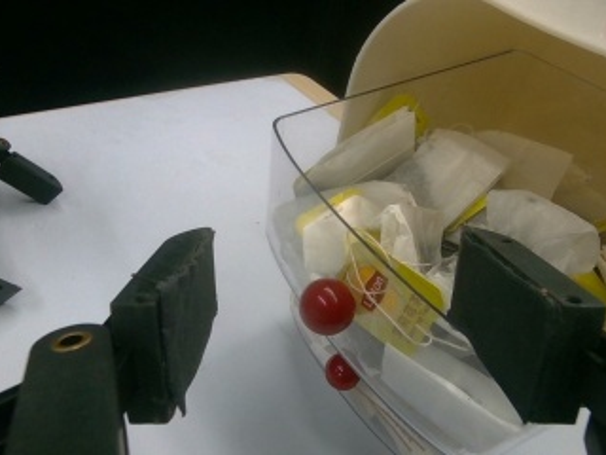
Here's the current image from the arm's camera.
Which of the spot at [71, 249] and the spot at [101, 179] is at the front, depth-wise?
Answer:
the spot at [71, 249]
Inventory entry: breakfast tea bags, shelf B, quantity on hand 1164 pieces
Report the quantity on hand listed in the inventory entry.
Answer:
The quantity on hand is 1164 pieces.
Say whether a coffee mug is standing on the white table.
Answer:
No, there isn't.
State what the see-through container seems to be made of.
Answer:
Clear plastic
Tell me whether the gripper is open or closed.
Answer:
Open
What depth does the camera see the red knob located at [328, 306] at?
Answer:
about 152 mm
